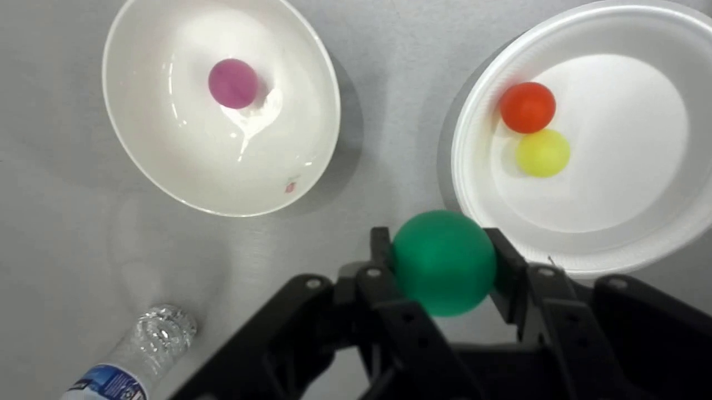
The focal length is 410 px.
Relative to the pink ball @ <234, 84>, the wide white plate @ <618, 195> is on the right in the image.
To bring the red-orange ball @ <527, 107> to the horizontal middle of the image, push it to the left.
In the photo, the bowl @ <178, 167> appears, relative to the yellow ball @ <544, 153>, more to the left.
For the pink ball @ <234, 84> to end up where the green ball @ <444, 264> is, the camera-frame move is 12.7 centimetres right, 11.5 centimetres down and 18.2 centimetres back.
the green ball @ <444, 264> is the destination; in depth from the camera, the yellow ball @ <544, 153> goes closer
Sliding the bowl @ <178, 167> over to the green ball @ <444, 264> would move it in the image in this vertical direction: down.
